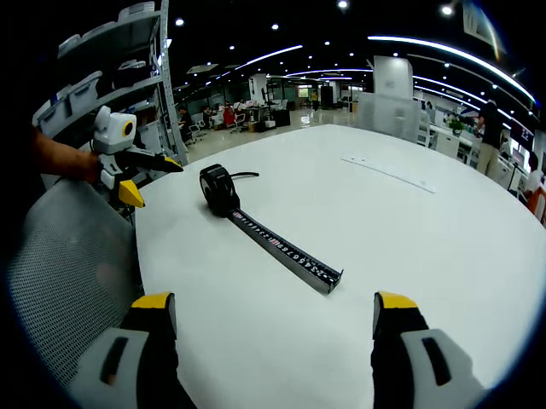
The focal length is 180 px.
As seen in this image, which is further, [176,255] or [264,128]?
[264,128]

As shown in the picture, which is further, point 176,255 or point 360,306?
point 176,255

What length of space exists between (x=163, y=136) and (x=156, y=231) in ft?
4.708

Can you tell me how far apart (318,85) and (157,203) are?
6.992m

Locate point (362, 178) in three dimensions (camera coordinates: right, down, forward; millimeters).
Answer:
(212, -80, 408)

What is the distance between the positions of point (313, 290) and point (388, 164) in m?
0.481

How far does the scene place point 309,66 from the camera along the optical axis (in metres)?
5.001

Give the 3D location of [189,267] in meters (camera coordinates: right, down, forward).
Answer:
(-0.126, 0.083, 0.231)

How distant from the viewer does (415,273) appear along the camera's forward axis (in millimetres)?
181

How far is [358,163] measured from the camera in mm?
488

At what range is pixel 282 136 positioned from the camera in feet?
2.677

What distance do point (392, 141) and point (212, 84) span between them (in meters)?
6.694

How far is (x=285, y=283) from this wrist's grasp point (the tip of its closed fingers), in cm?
8.4

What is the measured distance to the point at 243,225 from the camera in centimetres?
28.4

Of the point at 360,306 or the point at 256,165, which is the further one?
the point at 256,165

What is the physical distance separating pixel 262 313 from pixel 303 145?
629mm

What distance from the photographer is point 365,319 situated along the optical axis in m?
0.151

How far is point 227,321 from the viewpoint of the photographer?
166mm

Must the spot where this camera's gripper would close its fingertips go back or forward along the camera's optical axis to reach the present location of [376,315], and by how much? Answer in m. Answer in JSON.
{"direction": "back", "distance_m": 0.044}

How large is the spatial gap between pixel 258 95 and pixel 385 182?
6.555m

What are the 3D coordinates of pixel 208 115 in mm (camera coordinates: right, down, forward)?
(-2289, -3202, 5139)

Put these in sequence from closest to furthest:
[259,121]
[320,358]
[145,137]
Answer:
[320,358] → [145,137] → [259,121]

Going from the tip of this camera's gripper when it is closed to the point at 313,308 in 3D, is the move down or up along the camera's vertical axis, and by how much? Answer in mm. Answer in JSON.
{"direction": "down", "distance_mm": 45}

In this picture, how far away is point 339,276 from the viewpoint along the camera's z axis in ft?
0.610

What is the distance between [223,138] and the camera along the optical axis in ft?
13.976

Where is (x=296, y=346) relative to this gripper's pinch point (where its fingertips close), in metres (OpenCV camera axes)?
(0.015, 0.072, 0.015)

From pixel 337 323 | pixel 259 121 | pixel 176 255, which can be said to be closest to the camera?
pixel 337 323
